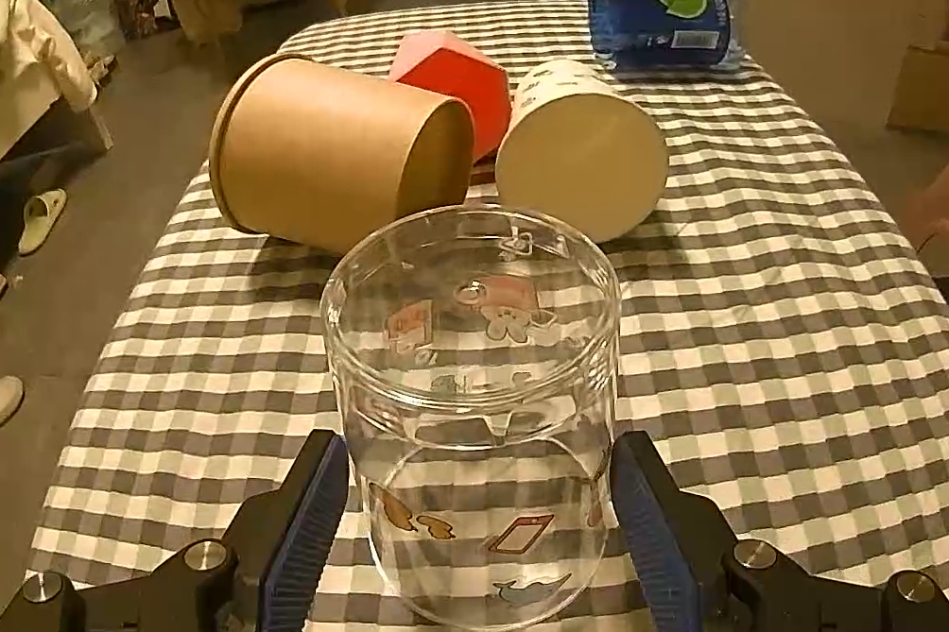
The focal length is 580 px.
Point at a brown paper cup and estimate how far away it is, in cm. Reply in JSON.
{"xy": [321, 153], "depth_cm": 20.7}
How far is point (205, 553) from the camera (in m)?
0.075
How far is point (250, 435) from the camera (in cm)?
19.3
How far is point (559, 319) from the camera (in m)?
0.103
